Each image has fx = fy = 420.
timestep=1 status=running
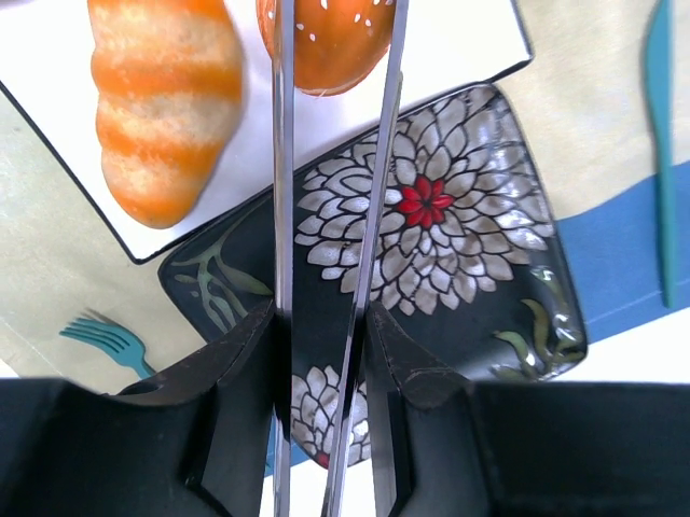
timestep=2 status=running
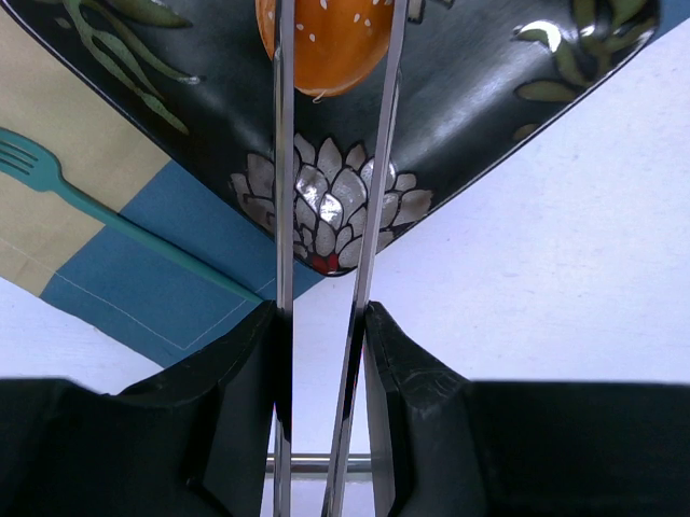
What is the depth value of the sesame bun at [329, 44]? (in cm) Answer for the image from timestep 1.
Maybe 12.8 centimetres.
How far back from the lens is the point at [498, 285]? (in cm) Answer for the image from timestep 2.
That's 28.3 centimetres.
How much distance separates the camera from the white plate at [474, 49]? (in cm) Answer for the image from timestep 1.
18.3 centimetres from the camera.
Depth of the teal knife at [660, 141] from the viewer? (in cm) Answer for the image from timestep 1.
22.3 centimetres, roughly.
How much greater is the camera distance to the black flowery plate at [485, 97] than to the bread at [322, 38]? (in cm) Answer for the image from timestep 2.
6.8 centimetres farther.
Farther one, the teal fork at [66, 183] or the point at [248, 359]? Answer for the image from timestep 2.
That would be the teal fork at [66, 183].
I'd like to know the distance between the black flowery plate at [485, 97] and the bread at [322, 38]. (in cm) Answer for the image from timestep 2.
I get 10.0 centimetres.
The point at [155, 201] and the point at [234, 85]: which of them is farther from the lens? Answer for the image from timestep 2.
the point at [155, 201]
